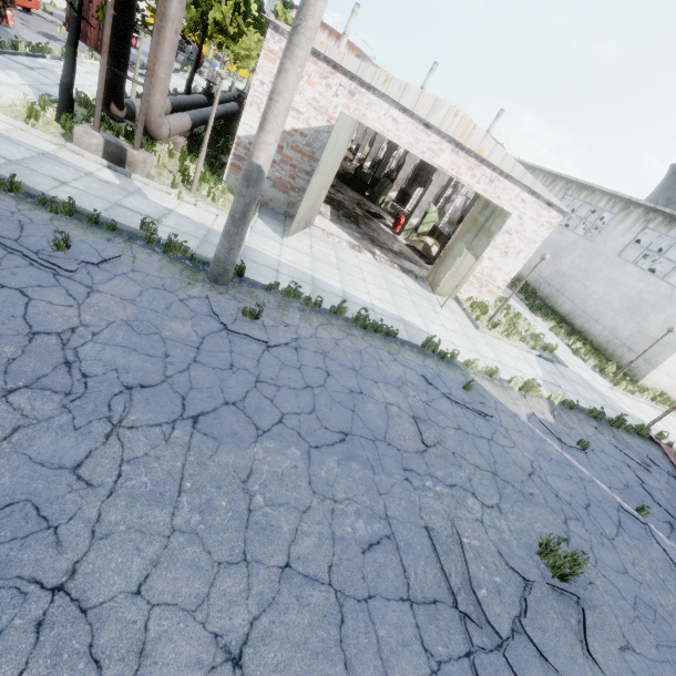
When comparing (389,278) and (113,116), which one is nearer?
(113,116)

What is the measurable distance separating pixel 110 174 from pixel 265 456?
29.2ft

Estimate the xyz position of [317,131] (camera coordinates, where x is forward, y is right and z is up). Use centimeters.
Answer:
(1204, -70, 700)

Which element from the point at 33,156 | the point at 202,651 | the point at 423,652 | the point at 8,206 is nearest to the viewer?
the point at 202,651

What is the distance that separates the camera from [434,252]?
2011 cm

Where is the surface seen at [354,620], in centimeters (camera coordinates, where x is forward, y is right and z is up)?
(376, 17, -299)

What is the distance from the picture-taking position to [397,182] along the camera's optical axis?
24036 millimetres

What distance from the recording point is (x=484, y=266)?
608 inches

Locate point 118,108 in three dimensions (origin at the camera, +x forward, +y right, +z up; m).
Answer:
(9.79, -6.05, 6.32)

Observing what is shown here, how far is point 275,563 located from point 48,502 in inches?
89.9

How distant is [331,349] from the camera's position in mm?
7707

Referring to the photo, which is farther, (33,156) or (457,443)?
(33,156)

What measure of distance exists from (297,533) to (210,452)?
1.46 meters

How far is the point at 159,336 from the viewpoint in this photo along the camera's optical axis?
5.63 metres

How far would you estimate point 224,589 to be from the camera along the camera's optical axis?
135 inches

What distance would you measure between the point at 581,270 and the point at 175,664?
28.6 m

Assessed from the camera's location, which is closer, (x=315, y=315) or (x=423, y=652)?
(x=423, y=652)

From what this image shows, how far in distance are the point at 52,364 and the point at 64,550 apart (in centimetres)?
233

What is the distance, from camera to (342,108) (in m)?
11.7

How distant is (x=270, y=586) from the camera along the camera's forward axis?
11.9 ft

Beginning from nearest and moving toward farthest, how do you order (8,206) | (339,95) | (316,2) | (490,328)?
(316,2), (8,206), (339,95), (490,328)

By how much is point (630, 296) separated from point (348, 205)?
56.3ft

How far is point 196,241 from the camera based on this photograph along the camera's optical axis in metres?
8.67
